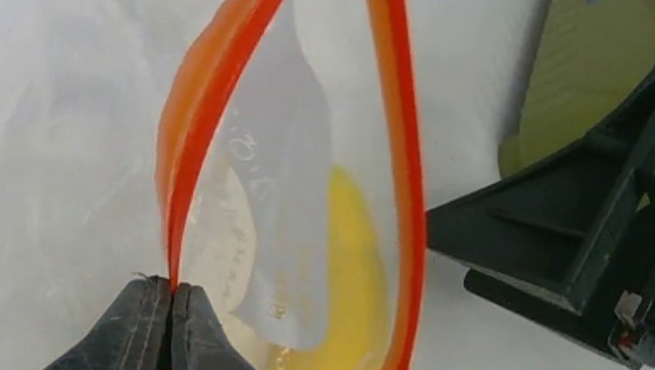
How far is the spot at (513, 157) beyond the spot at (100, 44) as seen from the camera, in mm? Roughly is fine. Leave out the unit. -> 177
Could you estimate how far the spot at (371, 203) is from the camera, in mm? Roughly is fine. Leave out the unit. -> 507
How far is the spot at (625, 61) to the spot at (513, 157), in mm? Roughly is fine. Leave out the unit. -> 102
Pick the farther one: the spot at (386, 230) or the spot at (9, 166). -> spot at (386, 230)
